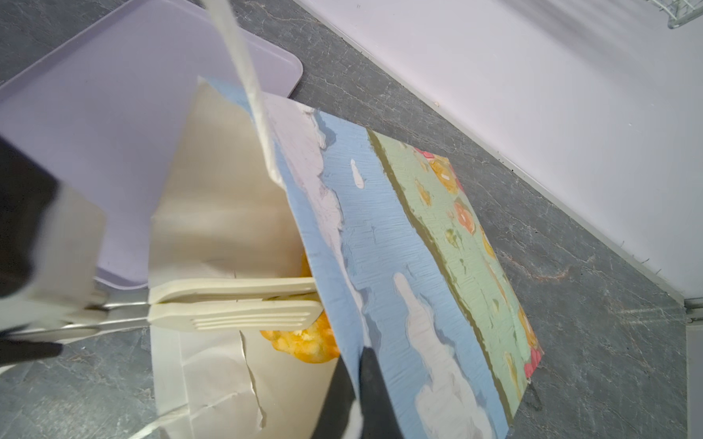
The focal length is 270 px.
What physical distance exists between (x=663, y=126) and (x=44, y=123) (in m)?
0.776

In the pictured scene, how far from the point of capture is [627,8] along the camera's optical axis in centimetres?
30.3

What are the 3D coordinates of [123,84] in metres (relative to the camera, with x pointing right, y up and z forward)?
(-0.300, 0.168, 0.350)

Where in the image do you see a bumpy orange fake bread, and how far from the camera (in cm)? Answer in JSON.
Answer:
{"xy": [299, 345], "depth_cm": 18.8}

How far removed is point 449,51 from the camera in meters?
0.435

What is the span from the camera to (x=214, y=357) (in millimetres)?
213

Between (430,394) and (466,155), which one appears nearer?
(430,394)

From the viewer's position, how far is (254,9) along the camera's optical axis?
46.6cm

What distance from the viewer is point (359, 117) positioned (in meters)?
0.428

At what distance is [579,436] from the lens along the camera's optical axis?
325mm

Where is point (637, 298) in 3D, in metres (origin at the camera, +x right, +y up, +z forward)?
(0.464, -0.120, 0.428)

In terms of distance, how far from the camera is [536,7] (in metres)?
0.345

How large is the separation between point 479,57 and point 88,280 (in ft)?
1.678

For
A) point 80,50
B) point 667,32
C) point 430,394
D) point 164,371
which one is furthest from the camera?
point 80,50

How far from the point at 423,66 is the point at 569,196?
1.115 ft

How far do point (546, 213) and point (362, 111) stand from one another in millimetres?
351

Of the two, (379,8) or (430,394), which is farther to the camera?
(379,8)

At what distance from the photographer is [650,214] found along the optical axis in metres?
0.426
